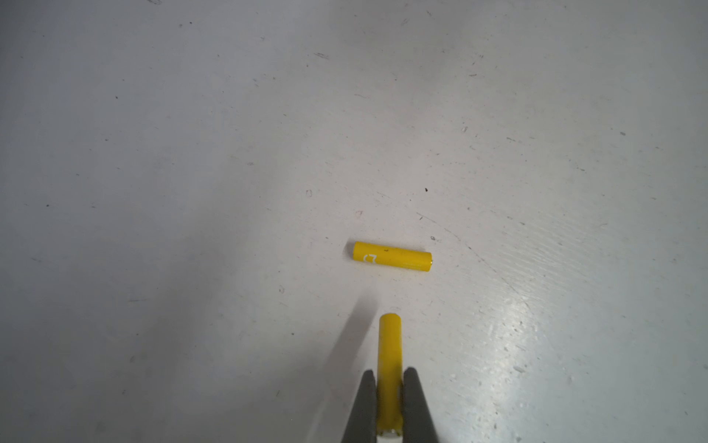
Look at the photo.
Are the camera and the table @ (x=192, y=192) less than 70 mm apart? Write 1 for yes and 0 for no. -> 0
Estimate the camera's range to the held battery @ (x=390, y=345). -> Around 98 mm.
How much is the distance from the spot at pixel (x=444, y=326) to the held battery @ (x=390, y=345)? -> Around 48 mm.
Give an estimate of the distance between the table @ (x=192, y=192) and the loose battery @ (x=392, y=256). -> Around 121 mm.
